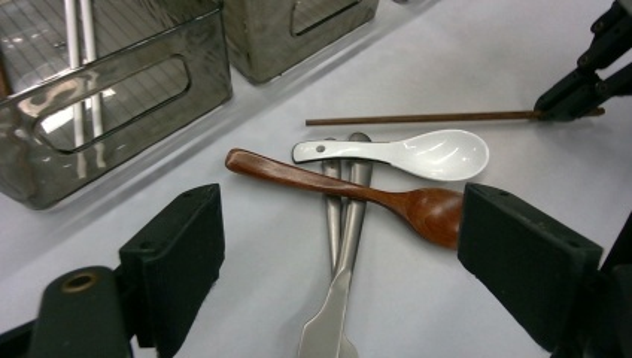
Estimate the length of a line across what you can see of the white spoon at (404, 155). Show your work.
Real size ≈ 13.4 cm
Edge pixels: (292, 155), (488, 155)
Size in the image = 488 − 292 = 196 px
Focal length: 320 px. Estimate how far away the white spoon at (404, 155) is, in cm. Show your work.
Distance = focal length × real size ÷ size in the image = 320 × 13.4 ÷ 196 = 21.9 cm
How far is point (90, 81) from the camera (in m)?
0.158
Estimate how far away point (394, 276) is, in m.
0.199
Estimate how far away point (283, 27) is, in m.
0.228
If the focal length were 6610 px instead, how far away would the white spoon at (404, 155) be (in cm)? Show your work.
Distance = focal length × real size ÷ size in the image = 6610 × 13.4 ÷ 196 = 451.9 cm
